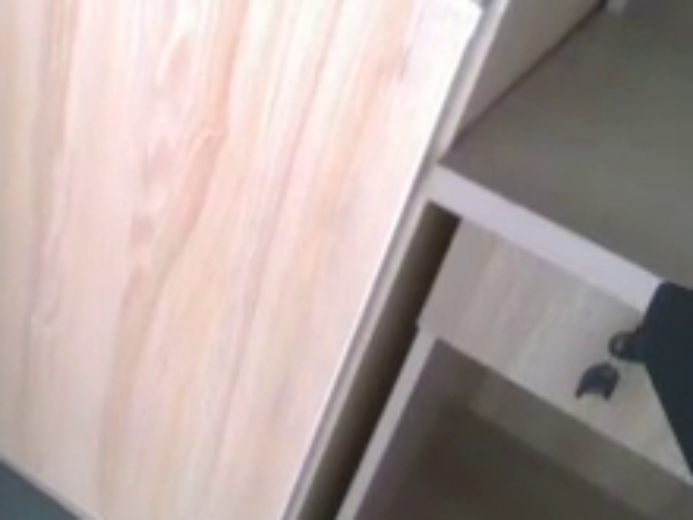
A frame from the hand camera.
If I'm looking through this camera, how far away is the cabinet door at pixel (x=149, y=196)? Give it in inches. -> 30.1 inches, roughly.
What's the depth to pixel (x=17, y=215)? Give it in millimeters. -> Somewhere near 836 millimeters.
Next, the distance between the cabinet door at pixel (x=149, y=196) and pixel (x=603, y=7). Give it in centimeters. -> Best guess: 36.8 centimeters.
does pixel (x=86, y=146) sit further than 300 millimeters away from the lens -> Yes.
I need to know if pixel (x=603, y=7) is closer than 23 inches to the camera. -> No.
